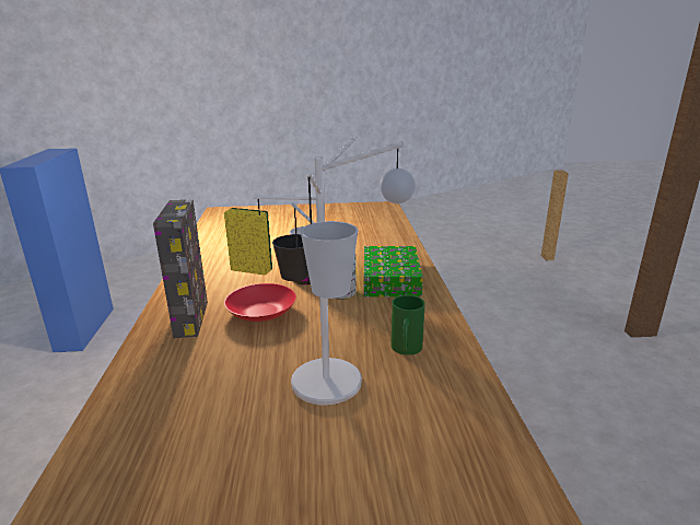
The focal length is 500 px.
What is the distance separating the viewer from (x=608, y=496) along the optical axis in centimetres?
154.7

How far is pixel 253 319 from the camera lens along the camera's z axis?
1201 mm

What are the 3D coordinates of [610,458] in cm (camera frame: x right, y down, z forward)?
(87.9, 66.1, 168.4)

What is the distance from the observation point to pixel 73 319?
7.354ft

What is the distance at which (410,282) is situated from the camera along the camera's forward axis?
52.62 inches

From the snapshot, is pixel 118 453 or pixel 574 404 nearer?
pixel 118 453

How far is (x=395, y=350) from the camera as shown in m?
1.113

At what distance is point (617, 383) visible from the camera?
6.741 feet

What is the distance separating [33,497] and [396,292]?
0.889 metres

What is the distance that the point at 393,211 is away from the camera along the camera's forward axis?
6.702ft

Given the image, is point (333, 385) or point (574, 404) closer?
point (333, 385)

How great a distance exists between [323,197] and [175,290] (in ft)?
1.559

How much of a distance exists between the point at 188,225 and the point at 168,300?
0.175 m

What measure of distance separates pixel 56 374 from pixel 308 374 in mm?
1652

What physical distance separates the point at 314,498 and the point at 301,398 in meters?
0.230

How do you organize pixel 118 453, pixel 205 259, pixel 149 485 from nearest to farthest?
pixel 149 485 → pixel 118 453 → pixel 205 259

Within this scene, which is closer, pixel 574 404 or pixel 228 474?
pixel 228 474

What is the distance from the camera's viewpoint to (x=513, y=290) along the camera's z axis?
283.3cm

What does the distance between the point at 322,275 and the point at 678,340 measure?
7.627ft

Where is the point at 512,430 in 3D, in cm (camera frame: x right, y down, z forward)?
(28.8, 29.8, 88.6)

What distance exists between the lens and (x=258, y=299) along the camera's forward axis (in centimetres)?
133.3

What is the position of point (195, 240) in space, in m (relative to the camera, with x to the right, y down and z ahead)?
(-0.377, -0.055, 1.216)

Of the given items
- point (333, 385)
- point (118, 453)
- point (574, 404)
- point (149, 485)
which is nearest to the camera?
point (149, 485)
